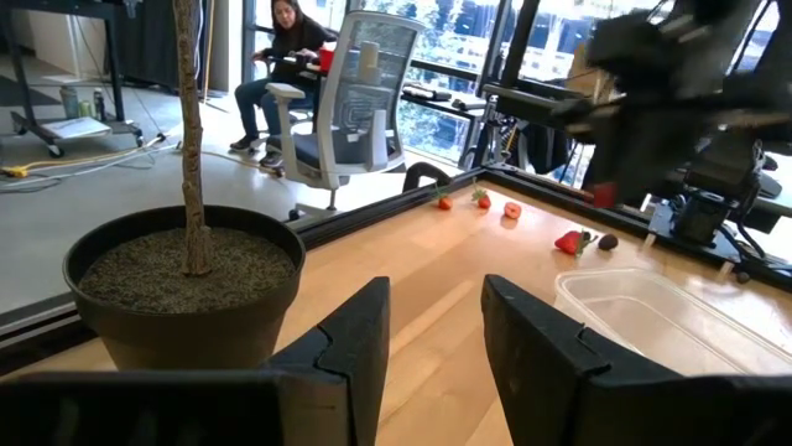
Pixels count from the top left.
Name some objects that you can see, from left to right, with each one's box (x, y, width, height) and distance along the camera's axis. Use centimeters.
1. metal can: [59, 85, 20, 34], 270.6 cm
2. potted plant: [64, 0, 242, 369], 23.3 cm
3. metal can: [79, 100, 14, 18], 278.8 cm
4. gray office chair: [267, 11, 156, 208], 175.5 cm
5. red strawberry: [473, 178, 18, 31], 68.3 cm
6. clear plastic container: [554, 269, 238, 106], 34.8 cm
7. red strawberry: [554, 230, 44, 26], 56.3 cm

